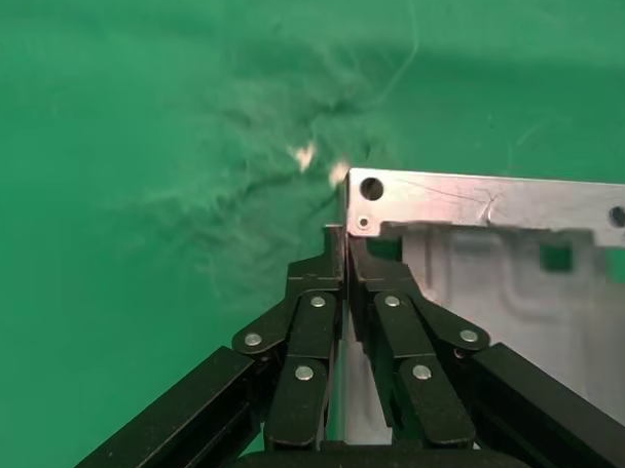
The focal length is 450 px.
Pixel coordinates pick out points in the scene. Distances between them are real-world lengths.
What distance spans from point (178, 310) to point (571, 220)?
14.8 cm

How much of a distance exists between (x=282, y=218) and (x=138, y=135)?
2.48 inches

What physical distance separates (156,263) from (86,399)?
5.7 centimetres

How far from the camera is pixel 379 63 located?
0.599ft

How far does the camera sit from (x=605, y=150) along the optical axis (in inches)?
7.54

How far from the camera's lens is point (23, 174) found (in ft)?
0.550

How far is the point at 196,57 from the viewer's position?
175 millimetres

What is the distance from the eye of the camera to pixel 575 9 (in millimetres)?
192

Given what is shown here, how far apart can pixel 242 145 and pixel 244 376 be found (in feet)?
0.350

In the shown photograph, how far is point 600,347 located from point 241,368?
0.145 m

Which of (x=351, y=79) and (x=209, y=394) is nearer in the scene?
(x=209, y=394)

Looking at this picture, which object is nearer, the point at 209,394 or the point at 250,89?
the point at 209,394

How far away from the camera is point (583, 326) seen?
0.166 metres

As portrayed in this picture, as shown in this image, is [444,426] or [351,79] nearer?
[444,426]

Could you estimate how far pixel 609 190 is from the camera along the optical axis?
157 mm

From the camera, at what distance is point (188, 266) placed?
6.78 inches

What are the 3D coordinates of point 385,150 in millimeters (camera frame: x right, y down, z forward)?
(30, -34, 182)

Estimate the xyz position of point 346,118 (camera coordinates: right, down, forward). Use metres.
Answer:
(0.014, -0.046, 0.180)

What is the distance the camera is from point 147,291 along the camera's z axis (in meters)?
0.171

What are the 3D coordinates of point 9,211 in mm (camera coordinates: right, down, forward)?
(-112, -8, 167)
